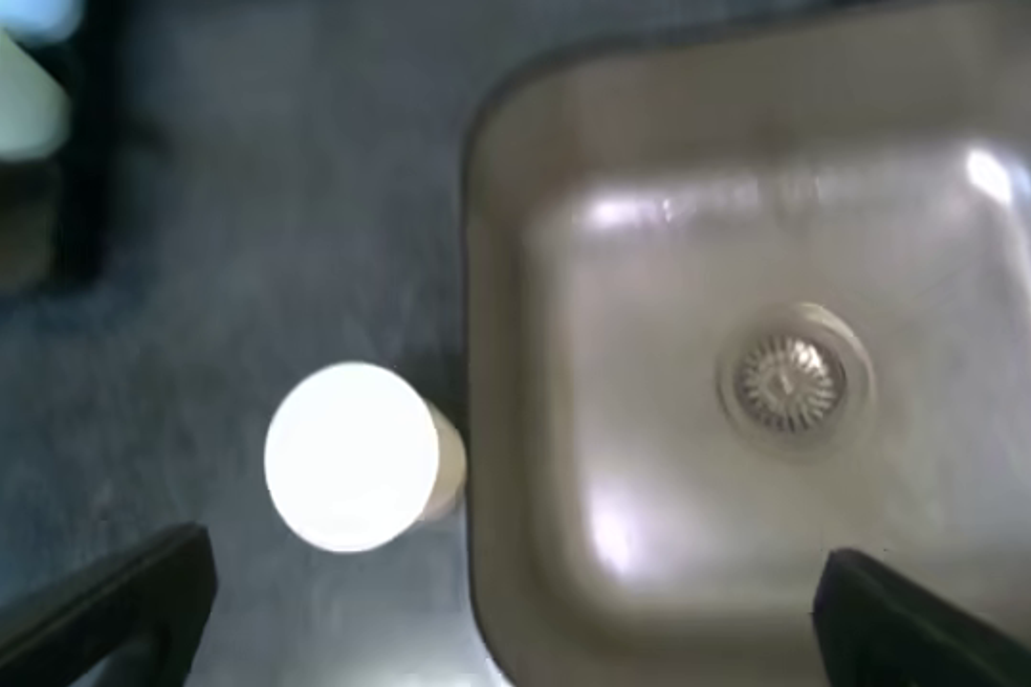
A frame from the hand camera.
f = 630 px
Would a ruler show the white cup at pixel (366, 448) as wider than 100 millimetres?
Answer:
No
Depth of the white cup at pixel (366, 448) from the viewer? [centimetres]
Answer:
25.0
